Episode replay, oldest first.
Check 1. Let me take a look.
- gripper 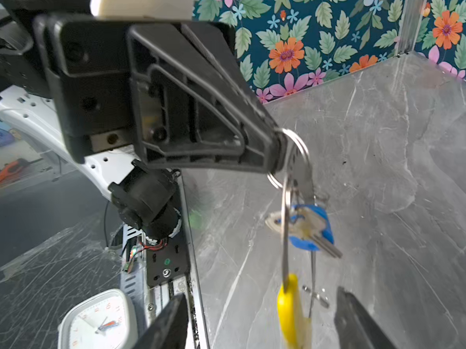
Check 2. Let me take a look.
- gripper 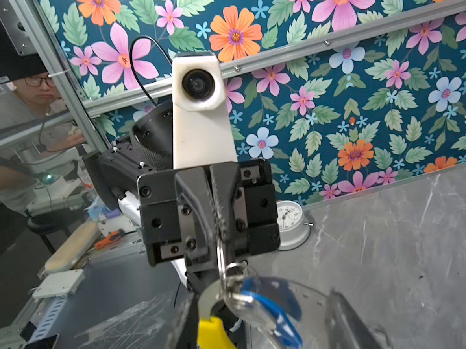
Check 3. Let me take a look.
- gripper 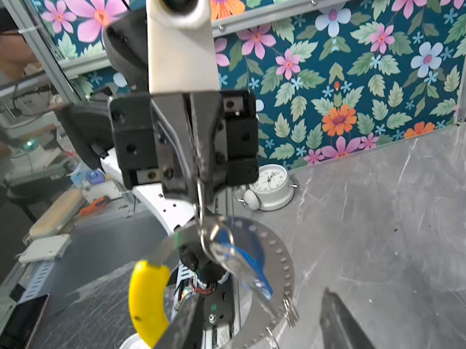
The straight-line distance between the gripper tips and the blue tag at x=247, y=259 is 0.021 m.
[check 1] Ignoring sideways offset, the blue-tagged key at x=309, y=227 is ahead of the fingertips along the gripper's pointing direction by 0.019 m.
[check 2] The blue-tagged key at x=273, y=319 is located 0.015 m from the end effector's fingertips.
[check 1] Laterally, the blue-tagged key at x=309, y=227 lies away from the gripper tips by 0.020 m to the right.
